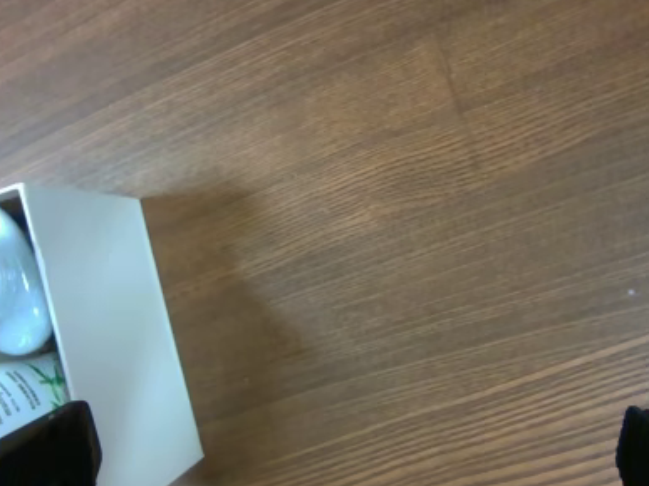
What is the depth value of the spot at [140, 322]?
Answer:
That's 35.3 cm.
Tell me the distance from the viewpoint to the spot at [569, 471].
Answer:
Approximately 31.7 cm.
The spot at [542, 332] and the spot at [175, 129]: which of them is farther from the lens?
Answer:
The farther one is the spot at [175, 129].
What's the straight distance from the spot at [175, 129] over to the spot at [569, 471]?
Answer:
33.9 cm
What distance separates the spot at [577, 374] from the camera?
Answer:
Around 31.6 cm.
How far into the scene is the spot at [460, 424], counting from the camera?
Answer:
About 33.4 cm from the camera.
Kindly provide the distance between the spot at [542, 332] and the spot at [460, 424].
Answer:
Around 7.7 cm, point to point.
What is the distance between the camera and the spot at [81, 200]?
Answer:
Its depth is about 33.1 cm.
